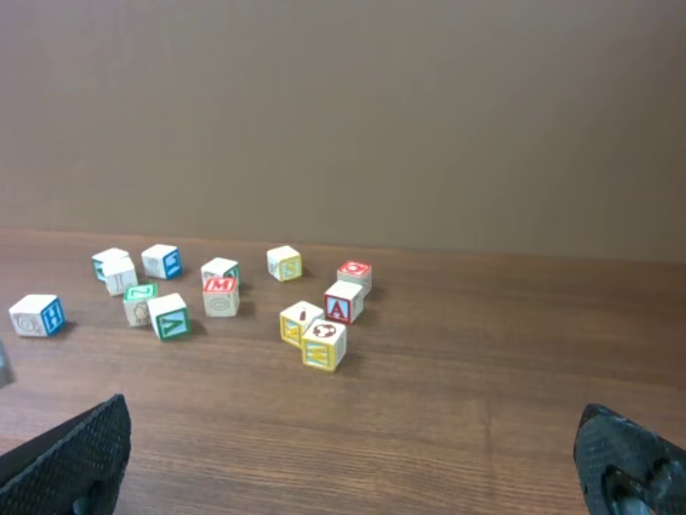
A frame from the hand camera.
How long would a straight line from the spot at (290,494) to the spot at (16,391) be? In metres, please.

0.253 metres

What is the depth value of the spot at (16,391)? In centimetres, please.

38.1 centimetres

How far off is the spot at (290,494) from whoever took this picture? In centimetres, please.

29.1 centimetres

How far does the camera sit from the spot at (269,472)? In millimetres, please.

307 millimetres

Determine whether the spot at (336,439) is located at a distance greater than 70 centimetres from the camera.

no

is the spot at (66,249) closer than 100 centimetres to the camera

yes

